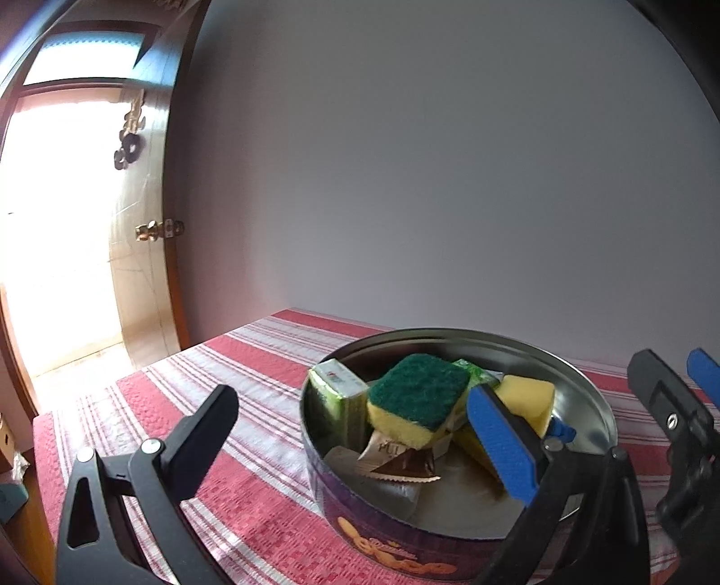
Relative to the camera, the spot at pixel <336, 530> sits at a depth of 153 millimetres.
Of the spot at pixel <224, 410> and the spot at pixel <374, 301>, the camera is closer to the spot at pixel <224, 410>.
The spot at pixel <463, 373> has a depth from the camera of 208 millimetres.
The camera sees the spot at pixel <187, 226> at a depth of 890 millimetres.
Given the spot at pixel <341, 71> and the spot at pixel <396, 503>, the farther one from the lens is the spot at pixel <341, 71>.
The spot at pixel <341, 71> lies at a distance from the spot at pixel <396, 503> of about 705 millimetres.
